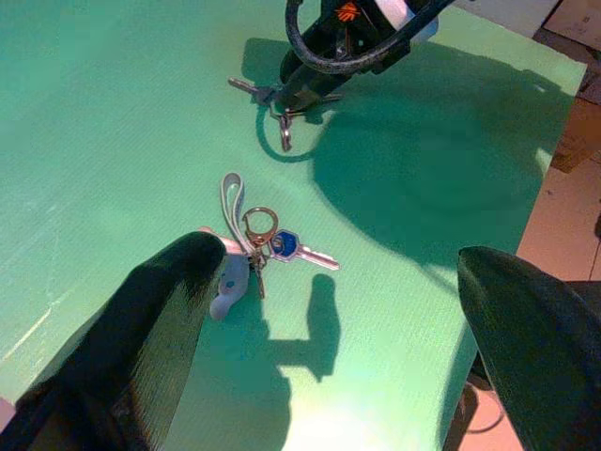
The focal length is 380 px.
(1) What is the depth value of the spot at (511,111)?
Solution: roughly 30.6 centimetres
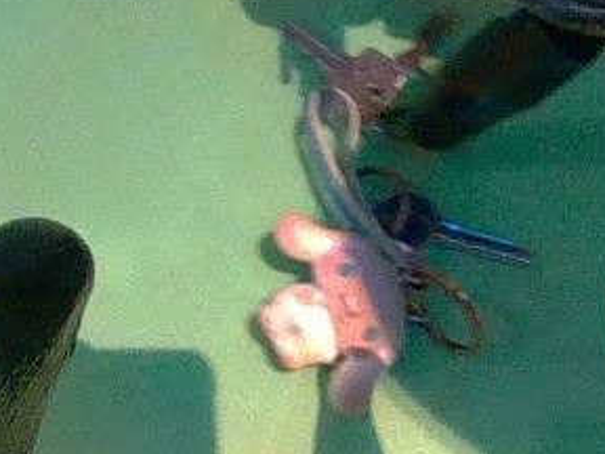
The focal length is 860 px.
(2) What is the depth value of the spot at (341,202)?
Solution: roughly 24.2 centimetres
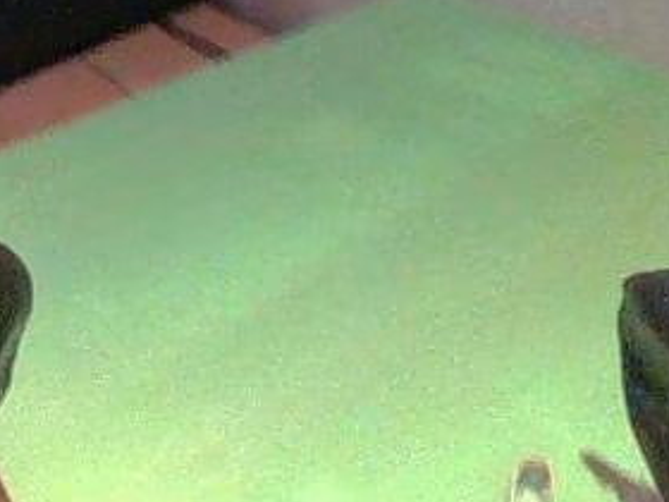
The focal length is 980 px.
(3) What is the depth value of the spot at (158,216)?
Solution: roughly 54.9 centimetres
